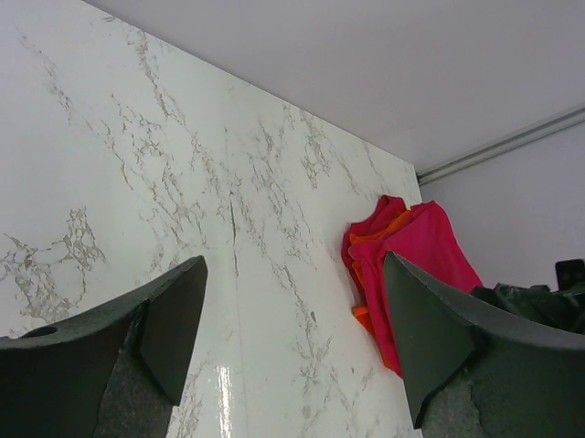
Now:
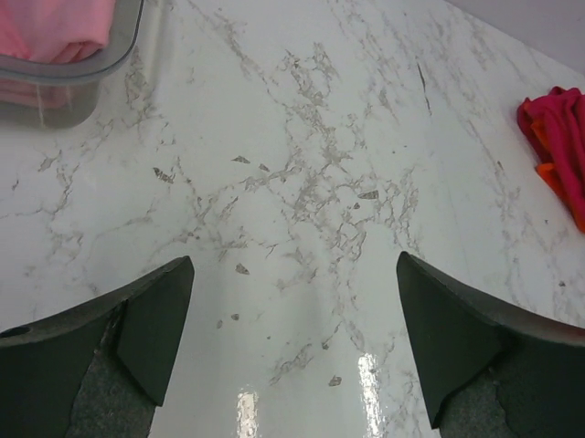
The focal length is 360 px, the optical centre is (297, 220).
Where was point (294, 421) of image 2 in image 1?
out of view
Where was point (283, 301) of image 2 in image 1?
out of view
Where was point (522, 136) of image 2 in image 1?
[343, 265]
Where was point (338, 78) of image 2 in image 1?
[105, 262]
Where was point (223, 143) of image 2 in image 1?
out of view
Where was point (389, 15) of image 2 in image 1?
[204, 137]
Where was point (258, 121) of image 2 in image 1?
out of view
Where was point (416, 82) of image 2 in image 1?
[225, 232]
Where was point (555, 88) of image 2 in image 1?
[383, 195]
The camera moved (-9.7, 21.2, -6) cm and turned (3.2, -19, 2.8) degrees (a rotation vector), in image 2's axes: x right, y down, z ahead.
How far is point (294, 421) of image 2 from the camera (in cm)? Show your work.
Match in image 1: out of view, so can't triangulate
Depth ≈ 23.3 cm
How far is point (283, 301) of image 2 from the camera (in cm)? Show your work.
Match in image 1: out of view, so can't triangulate
Depth ≈ 26.2 cm
